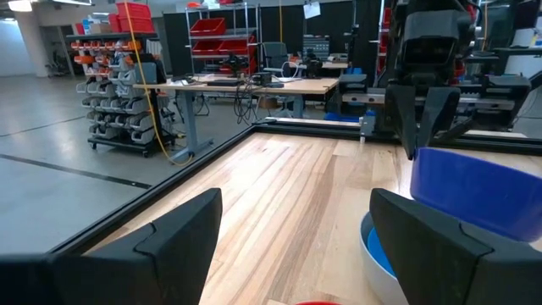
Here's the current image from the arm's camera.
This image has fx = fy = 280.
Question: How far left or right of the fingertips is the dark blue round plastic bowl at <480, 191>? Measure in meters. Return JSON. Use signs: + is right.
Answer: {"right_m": 0.143}

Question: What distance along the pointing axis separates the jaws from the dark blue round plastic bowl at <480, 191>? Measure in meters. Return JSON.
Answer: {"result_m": 0.084}

